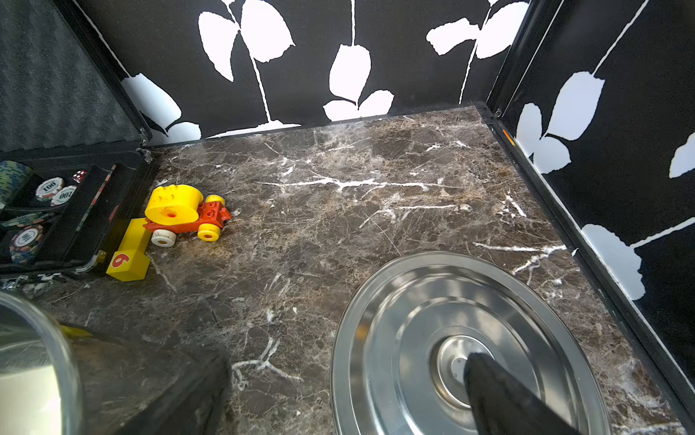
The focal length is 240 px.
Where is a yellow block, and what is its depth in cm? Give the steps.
Pixel: (172, 206)
Endpoints: (173, 185), (173, 224)
Apparent size = 224 - 185 = 39 px
True size ≈ 4.9 cm
Depth = focal length × true size / apparent size = 240 × 4.9 / 39 = 30.2 cm
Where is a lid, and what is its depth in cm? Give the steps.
Pixel: (440, 307)
Endpoints: (335, 343), (576, 343)
Apparent size = 576 - 335 = 241 px
True size ≈ 26.1 cm
Depth = focal length × true size / apparent size = 240 × 26.1 / 241 = 26.0 cm
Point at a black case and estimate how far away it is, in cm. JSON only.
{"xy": [73, 124], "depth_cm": 38.8}
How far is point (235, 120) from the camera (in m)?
0.48
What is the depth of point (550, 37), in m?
0.40
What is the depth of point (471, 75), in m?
0.47
